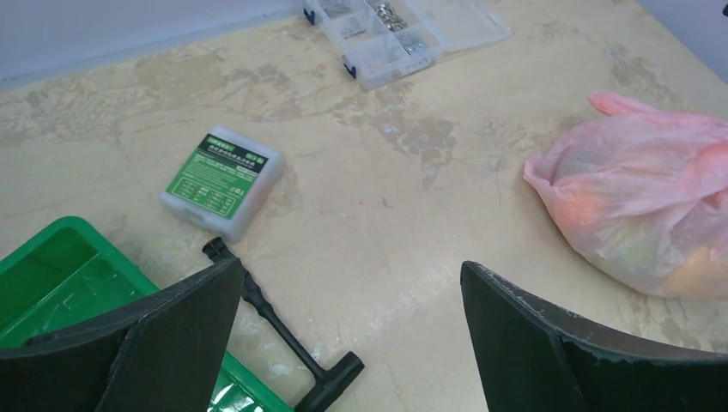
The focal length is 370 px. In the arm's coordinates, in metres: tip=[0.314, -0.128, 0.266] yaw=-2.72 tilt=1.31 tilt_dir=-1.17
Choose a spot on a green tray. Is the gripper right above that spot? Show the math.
Green tray: pixel (69, 278)
Spot straight below the gripper: (339, 344)
Gap right in the image ≈ -0.270 m
Gap up in the image ≈ 0.056 m
Image right, in the arm's axes = (cos(yaw), sin(yaw)) = (cos(-2.72), sin(-2.72)) = (-0.912, -0.409)
Image up, in the arm's axes = (-sin(yaw), cos(yaw)) = (0.409, -0.912)
Move = gap right * image right + gap up * image up = -0.270 * (-0.912, -0.409) + 0.056 * (0.409, -0.912) = (0.269, 0.059) m
Target = tip + move = (0.314, -0.128) + (0.269, 0.059) = (0.583, -0.069) m
Length of the move = sqrt(0.269^2 + 0.059^2) = 0.275 m
Lined up (within 0.02 m)? 0.275 >= 0.02, so no
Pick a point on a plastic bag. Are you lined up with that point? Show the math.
Plastic bag: pixel (627, 179)
Spot straight below the gripper: (339, 344)
Gap right in the image ≈ 0.287 m
Gap up in the image ≈ 0.150 m
Image right, in the arm's axes = (cos(yaw), sin(yaw)) = (cos(-2.72), sin(-2.72)) = (-0.912, -0.409)
Image up, in the arm's axes = (-sin(yaw), cos(yaw)) = (0.409, -0.912)
Move = gap right * image right + gap up * image up = 0.287 * (-0.912, -0.409) + 0.150 * (0.409, -0.912) = (-0.200, -0.254) m
Target = tip + move = (0.314, -0.128) + (-0.200, -0.254) = (0.114, -0.382) m
Length of the move = sqrt((-0.200)^2 + (-0.254)^2) = 0.323 m
Lined up (within 0.02 m)? 0.323 >= 0.02, so no
